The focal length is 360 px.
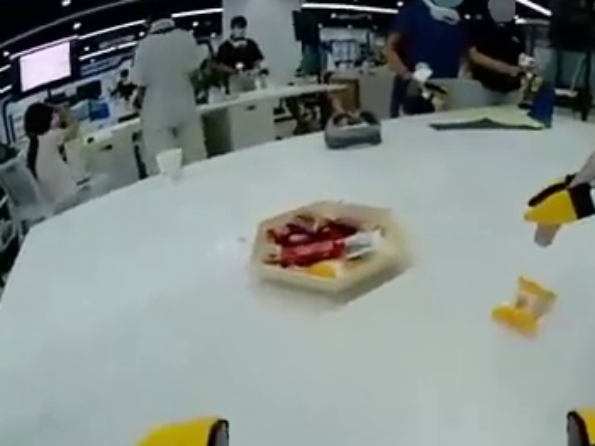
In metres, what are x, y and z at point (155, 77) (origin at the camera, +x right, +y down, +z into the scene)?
(-0.932, -0.893, 1.995)

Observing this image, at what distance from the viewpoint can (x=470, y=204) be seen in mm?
575

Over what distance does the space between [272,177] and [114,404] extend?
61.3 centimetres

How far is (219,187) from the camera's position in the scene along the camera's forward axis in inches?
32.01

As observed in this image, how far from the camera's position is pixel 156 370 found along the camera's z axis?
330 millimetres

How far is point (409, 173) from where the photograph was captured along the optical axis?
2.470 feet

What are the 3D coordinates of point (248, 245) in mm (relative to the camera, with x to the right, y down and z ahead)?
(-75, 32, 540)

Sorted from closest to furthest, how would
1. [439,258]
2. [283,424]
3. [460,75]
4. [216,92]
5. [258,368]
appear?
1. [283,424]
2. [258,368]
3. [439,258]
4. [460,75]
5. [216,92]

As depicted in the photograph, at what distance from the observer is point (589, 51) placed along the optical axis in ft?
4.29

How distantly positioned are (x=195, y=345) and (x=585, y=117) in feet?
7.58

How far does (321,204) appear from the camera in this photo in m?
0.56

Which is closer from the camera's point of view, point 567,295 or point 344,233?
point 567,295

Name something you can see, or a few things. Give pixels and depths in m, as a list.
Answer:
- white table [348, 412]: 0.258 m

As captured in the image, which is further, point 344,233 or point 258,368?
point 344,233

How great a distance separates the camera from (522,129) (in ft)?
3.75

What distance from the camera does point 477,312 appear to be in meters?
0.33

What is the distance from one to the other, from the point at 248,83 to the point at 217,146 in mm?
1060

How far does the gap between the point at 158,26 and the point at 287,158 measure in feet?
5.60
